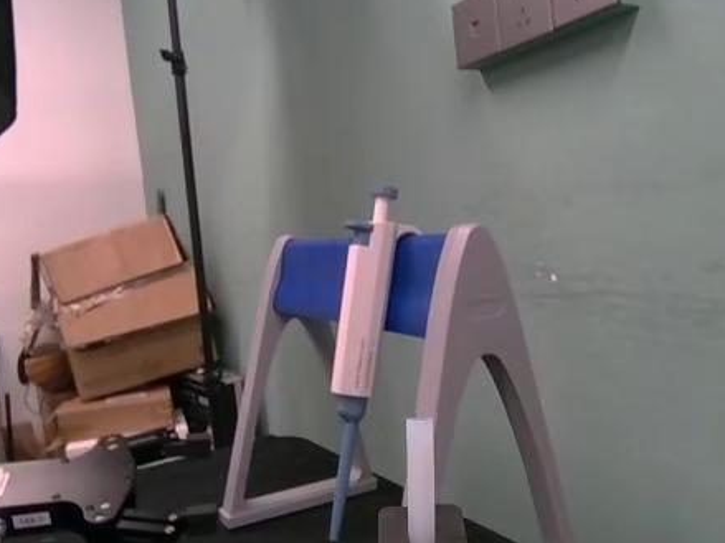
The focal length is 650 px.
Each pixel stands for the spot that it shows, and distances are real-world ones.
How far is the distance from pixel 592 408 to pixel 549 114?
368mm

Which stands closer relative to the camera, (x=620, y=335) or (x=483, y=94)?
(x=620, y=335)

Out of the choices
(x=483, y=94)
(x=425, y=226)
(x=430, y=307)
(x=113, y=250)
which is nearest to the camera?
(x=430, y=307)

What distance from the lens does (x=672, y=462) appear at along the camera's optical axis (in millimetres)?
701

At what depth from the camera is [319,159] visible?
1319mm

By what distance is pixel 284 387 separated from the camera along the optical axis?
1.677 meters

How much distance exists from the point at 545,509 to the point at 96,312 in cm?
155.0

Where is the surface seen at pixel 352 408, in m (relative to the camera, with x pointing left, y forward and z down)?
(0.006, 0.437, 0.093)

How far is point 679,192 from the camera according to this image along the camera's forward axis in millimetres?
667

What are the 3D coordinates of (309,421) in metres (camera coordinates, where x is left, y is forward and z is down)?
(0.127, 1.570, 0.364)

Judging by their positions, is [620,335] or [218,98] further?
[218,98]

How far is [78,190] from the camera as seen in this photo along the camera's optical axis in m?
2.518

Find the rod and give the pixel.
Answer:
(423, 504)

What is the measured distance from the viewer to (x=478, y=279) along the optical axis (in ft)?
1.298

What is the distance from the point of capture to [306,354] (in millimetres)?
1536

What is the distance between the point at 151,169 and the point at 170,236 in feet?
2.349

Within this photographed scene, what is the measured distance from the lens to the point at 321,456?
80.2 centimetres

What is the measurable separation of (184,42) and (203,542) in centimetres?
167.3
